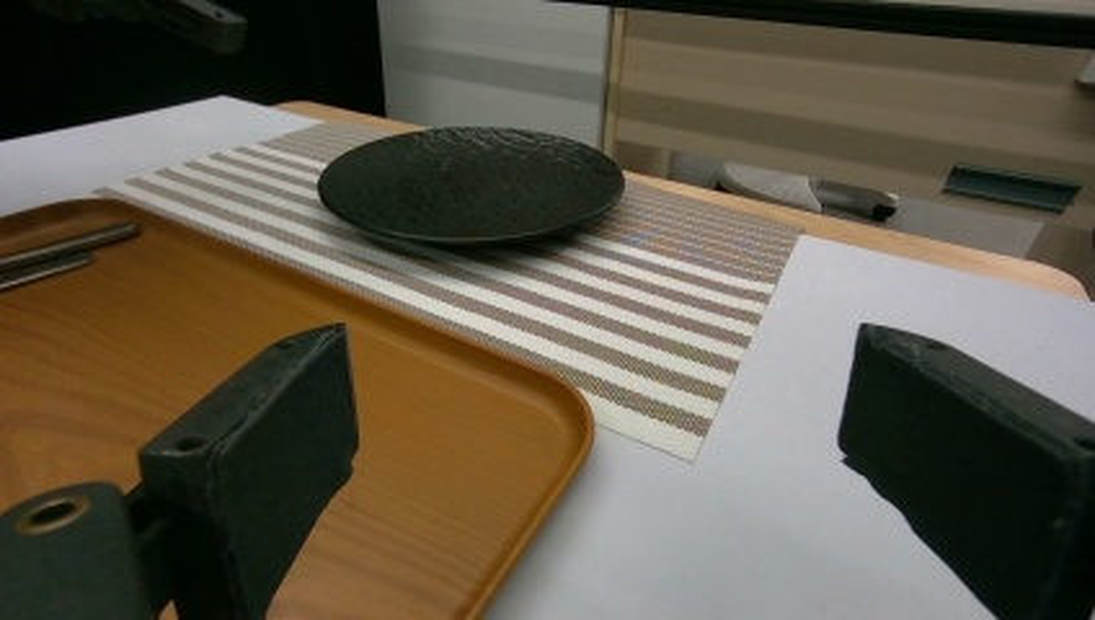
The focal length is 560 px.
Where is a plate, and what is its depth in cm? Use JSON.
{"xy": [458, 187], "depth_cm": 40.3}
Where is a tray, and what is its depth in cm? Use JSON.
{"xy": [135, 329], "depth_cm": 26.2}
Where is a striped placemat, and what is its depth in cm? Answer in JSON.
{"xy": [626, 303], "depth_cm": 30.2}
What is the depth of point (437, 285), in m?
0.31
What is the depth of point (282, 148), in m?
0.49
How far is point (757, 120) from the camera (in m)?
1.33
